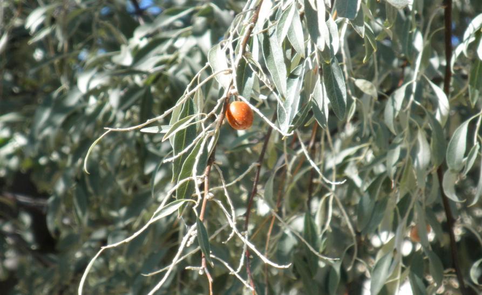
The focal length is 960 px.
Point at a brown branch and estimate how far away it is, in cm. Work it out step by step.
Location: (312, 170)
Opposite edges: (308, 211), (314, 123)
Span in pixels = sqrt((314 - 308)^2 + (211 - 123)^2) = 88 px
Real span: about 6.5 cm
Distance = focal length * real span / span in pixels = 960 * 6.5 / 88 = 70.9 cm
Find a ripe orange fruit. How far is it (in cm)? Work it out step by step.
Location: (239, 115)
Opposite edges: (232, 102), (246, 128)
Span in pixels = sqrt((246 - 232)^2 + (128 - 102)^2) = 30 px
Real span: about 1.5 cm
Distance = focal length * real span / span in pixels = 960 * 1.5 / 30 = 48.0 cm
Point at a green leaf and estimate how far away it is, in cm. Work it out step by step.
Location: (183, 138)
Opposite edges: (173, 180), (190, 98)
Span in pixels = sqrt((190 - 173)^2 + (180 - 98)^2) = 84 px
Real span: about 4.5 cm
Distance = focal length * real span / span in pixels = 960 * 4.5 / 84 = 51.4 cm
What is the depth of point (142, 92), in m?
0.79
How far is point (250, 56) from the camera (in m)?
0.52
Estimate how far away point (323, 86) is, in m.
0.53
